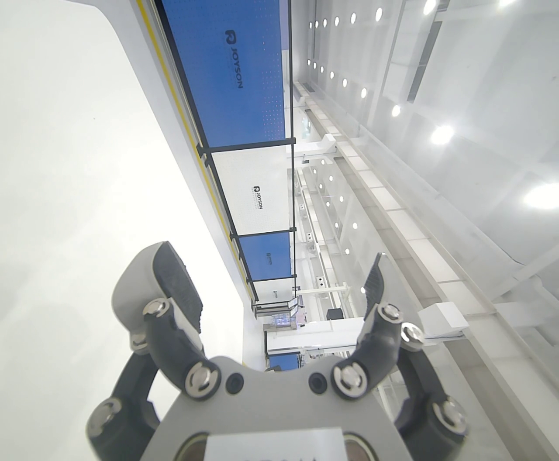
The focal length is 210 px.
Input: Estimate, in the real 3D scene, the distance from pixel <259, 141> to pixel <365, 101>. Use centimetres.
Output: 467cm
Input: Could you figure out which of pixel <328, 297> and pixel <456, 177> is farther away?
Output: Pixel <328, 297>
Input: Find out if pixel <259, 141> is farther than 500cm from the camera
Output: No
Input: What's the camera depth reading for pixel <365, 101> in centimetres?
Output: 511cm
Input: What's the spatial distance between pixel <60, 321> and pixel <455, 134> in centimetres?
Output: 465cm
